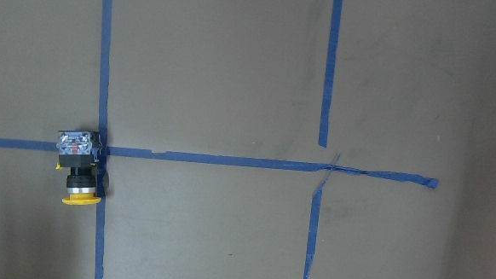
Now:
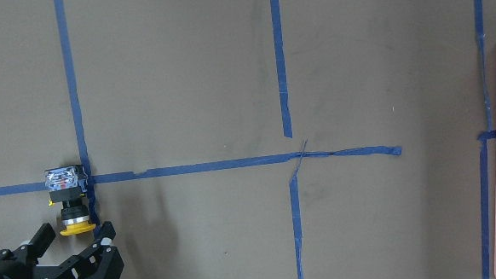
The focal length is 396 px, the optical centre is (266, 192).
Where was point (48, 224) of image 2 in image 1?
[49, 188]
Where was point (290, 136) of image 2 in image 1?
[324, 145]
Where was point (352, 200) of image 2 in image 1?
[375, 225]
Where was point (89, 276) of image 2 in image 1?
moved
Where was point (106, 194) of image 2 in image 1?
[118, 168]
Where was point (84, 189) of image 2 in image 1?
[96, 159]
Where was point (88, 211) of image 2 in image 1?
[95, 182]
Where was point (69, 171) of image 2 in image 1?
[84, 137]
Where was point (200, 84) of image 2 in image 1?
[241, 72]
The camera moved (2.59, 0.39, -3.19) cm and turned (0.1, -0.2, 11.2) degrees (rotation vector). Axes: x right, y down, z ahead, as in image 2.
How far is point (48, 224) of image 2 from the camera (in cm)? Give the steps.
Same point in image 1: (49, 188)
Lens distortion: small
Without the rotation = (49, 188) rotated by (-0.1, 0.2, -11.2) degrees = (54, 231)
Disparity in y = 231 − 224 = 7 px, too small to triangulate
Depth by eye ≈ 45.4 cm
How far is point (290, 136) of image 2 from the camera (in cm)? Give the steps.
Same point in image 1: (324, 145)
Lens distortion: small
Without the rotation = (324, 145) rotated by (-0.1, 0.2, -11.2) degrees = (315, 135)
Disparity in x = 315 − 290 = 25 px
Pixels from centre = 315 − 266 = 49 px
Depth = (focal length × move right − pixels from centre × move ahead) / disparity = (396 × 2.59 − 49 × (-3.19)) / 25 = (1025.64 − (-156.31)) / 25 = 1181.95 / 25 = 47.3 cm
